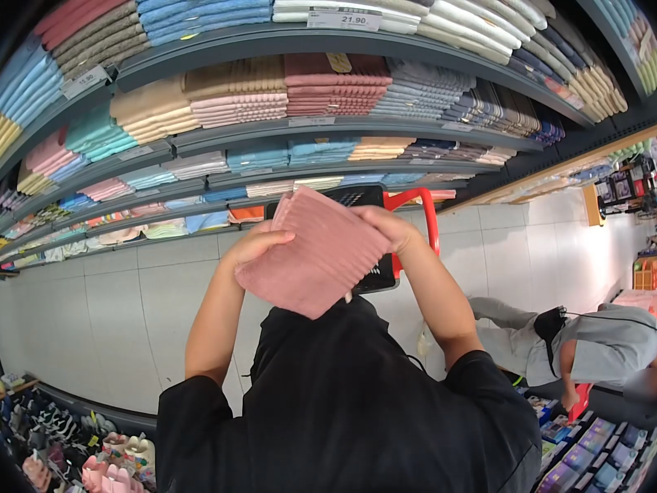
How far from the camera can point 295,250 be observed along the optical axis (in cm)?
38.2

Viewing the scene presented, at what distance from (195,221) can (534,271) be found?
2.96 meters

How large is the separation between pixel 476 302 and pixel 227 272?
1.57 metres

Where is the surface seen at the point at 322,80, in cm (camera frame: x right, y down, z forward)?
(-1.2, -29.5, 37.8)

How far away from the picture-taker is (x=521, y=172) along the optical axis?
849 mm

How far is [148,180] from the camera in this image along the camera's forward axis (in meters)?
0.68

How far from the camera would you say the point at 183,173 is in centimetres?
69.5

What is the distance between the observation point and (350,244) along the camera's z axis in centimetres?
39.0

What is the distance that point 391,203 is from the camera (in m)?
0.85

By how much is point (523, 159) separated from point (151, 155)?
4.521 feet

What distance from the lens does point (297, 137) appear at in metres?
0.67

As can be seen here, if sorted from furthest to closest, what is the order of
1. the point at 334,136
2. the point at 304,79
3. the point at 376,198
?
the point at 376,198
the point at 334,136
the point at 304,79

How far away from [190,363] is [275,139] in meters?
0.63

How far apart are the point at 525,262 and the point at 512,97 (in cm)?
212.5

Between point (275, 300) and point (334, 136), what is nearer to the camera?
point (275, 300)

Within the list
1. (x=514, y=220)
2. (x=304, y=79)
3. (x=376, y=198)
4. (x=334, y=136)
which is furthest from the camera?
(x=514, y=220)

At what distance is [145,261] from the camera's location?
1447mm

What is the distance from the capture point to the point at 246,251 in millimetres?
388

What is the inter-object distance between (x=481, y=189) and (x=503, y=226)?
1094 mm

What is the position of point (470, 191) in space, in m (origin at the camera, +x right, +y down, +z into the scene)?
(0.824, -0.327, 1.280)

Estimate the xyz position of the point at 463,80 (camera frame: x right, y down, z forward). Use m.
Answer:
(0.281, -0.356, 0.392)

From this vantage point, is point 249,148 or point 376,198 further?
point 376,198

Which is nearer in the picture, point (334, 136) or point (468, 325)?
point (468, 325)
